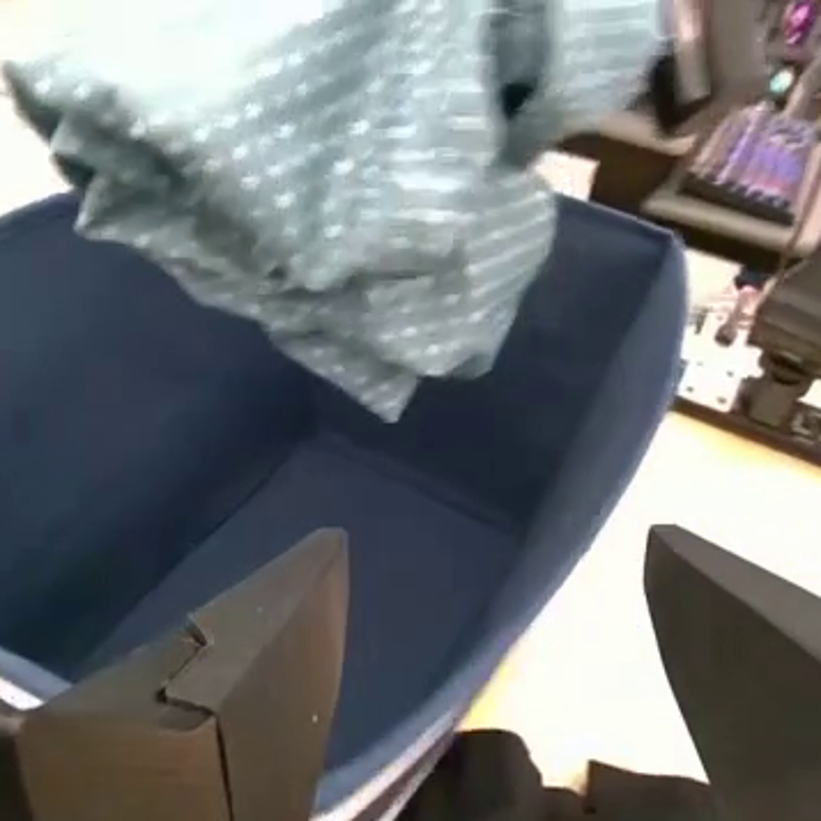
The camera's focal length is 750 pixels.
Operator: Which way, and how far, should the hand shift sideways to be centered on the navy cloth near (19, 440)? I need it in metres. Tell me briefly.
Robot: Looks like 0.217 meters left.
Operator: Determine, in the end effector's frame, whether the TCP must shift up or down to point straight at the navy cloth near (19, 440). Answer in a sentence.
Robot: The gripper should go down.
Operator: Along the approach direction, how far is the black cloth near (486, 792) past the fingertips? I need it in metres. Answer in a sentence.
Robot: That'd be 0.179 meters.
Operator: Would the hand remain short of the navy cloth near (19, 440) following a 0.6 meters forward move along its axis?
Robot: nope
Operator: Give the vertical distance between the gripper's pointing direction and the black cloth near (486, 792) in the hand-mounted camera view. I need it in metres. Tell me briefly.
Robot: A correction of 0.234 meters down.
